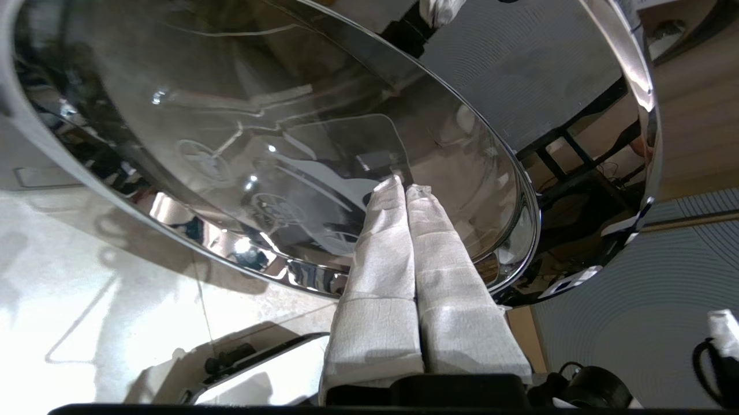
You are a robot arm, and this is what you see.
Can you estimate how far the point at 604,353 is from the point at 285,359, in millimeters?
~861 millimeters

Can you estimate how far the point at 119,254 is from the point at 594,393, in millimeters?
~865 millimeters

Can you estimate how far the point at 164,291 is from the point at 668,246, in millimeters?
~1130 millimeters

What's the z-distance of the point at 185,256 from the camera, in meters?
~0.834 meters

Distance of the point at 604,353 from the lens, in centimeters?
~101.0 centimeters

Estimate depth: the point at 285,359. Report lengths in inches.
~26.5 inches

